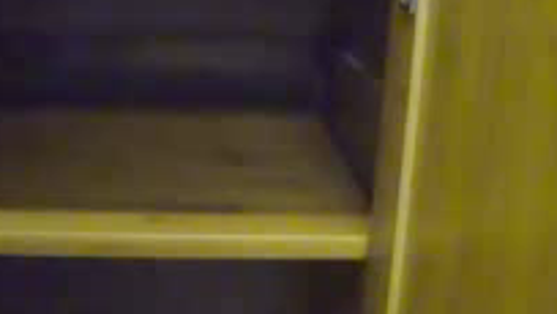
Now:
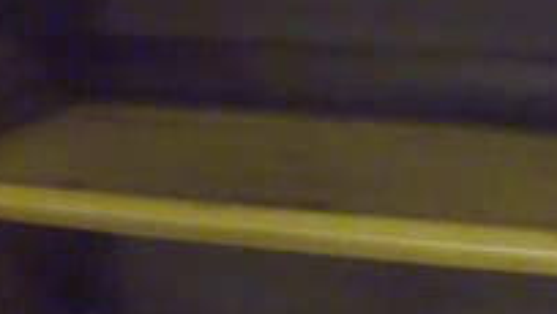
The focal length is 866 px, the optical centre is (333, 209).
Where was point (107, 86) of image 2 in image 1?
out of view
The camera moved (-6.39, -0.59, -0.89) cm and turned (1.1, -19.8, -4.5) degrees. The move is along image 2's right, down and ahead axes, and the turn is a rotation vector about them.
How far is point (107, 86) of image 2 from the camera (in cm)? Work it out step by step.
Same point in image 1: out of view, so can't triangulate
Depth by eye ≈ 79.7 cm
